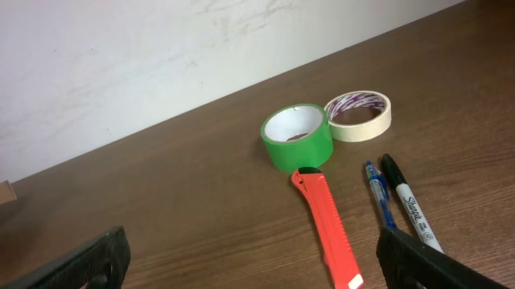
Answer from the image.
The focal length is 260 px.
the cream tape roll at pixel 362,124 distance (gripper tips) (centimetres): 28
the black marker distance to camera (centimetres): 25
the green tape roll at pixel 302,151 side relative to gripper (left/right): right
gripper lateral delta to the black marker (centimetres; count right as positive): 14
nearest to tool tip (the orange cutter vs the blue pen): orange cutter
the green tape roll at pixel 302,151 distance along gripper axis (centimetres): 21
